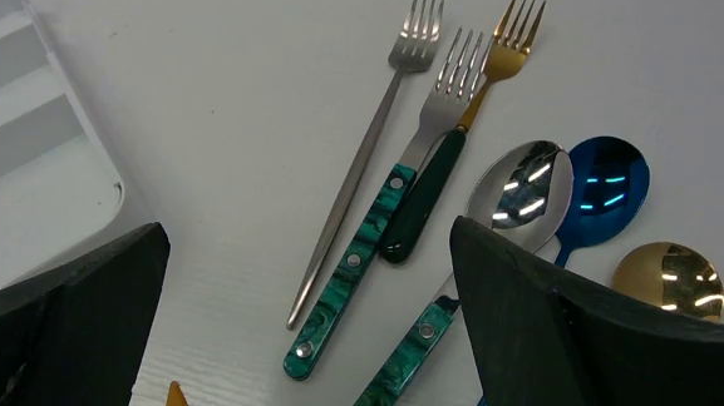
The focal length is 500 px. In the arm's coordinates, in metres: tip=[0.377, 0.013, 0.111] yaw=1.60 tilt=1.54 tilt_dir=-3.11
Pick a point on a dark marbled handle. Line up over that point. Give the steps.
Dark marbled handle: pixel (301, 359)
Going straight down, the gripper lands at: (332, 331)
Error right in the picture ≈ -0.012 m
Error up in the picture ≈ -0.011 m
Picture right, in the arm's axes = (cos(yaw), sin(yaw)) = (cos(1.60), sin(1.60)) = (-0.029, 1.000)
Picture up, in the arm's axes = (-sin(yaw), cos(yaw)) = (-1.000, -0.029)
Move = error right × picture right + error up × picture up = -0.012 × (-0.029, 1.000) + (-0.011) × (-1.000, -0.029) = (0.011, -0.012) m
New position = tip + move = (0.377, 0.013) + (0.011, -0.012) = (0.388, 0.001) m
Length of the move = √(0.011² + (-0.012)²) = 0.016 m
Already lined up (within 0.02 m)? 0.016 < 0.02, so yes
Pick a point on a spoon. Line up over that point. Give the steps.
Spoon: pixel (521, 197)
Going straight down, the gripper lands at: (332, 331)
Error right in the picture ≈ 0.090 m
Error up in the picture ≈ 0.052 m
Picture right, in the arm's axes = (cos(yaw), sin(yaw)) = (cos(1.60), sin(1.60)) = (-0.029, 1.000)
Picture up, in the arm's axes = (-sin(yaw), cos(yaw)) = (-1.000, -0.029)
Move = error right × picture right + error up × picture up = 0.090 × (-0.029, 1.000) + 0.052 × (-1.000, -0.029) = (-0.055, 0.088) m
New position = tip + move = (0.377, 0.013) + (-0.055, 0.088) = (0.322, 0.101) m
Length of the move = √((-0.055)² + 0.088²) = 0.104 m
Already lined up (within 0.02 m)? 0.104 ≥ 0.02, so no
